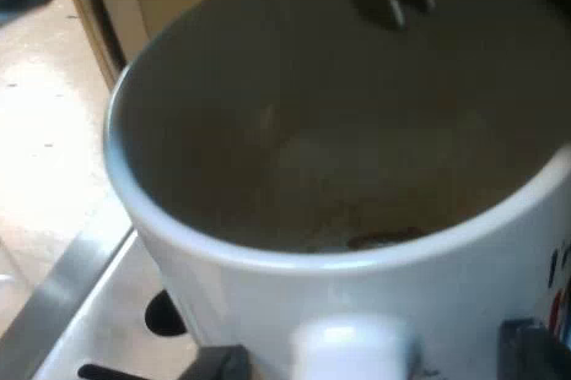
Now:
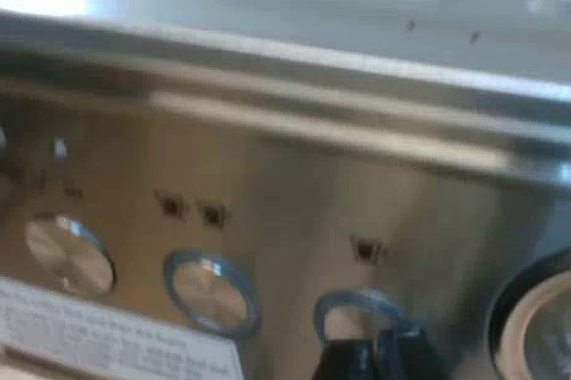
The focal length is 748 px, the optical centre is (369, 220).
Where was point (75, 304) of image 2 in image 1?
out of view
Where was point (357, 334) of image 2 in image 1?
out of view
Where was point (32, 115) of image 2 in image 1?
out of view
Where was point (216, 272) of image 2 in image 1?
out of view
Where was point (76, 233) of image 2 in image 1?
out of view
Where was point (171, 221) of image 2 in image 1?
out of view
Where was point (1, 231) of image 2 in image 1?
out of view
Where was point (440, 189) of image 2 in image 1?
out of view
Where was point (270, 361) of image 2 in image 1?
out of view
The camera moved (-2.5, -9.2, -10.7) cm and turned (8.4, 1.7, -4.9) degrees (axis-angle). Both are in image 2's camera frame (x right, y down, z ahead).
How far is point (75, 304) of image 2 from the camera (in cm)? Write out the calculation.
Same point in image 1: out of view, so can't triangulate
Depth: about 15.4 cm
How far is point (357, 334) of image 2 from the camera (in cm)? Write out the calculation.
Same point in image 1: out of view, so can't triangulate
Depth: about 12.7 cm
